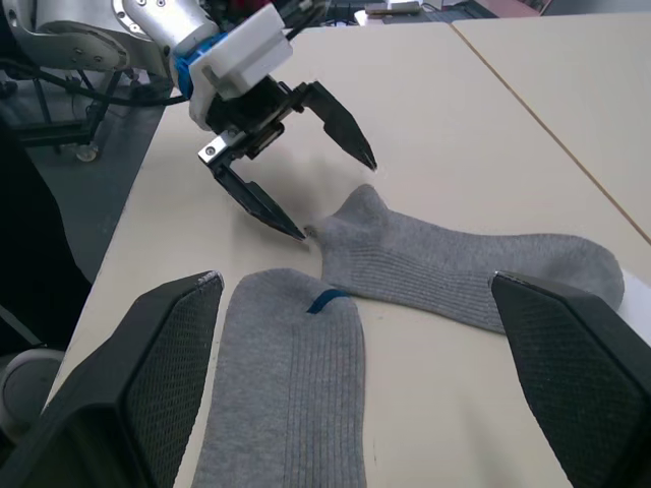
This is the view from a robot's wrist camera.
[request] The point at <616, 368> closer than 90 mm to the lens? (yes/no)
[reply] Yes
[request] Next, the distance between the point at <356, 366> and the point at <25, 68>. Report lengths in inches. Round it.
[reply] 12 in
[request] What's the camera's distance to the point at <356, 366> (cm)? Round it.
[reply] 21 cm
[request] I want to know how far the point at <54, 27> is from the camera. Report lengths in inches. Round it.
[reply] 10 in
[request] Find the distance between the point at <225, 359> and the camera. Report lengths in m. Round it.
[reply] 0.21 m
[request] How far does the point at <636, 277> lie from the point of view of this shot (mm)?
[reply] 249 mm
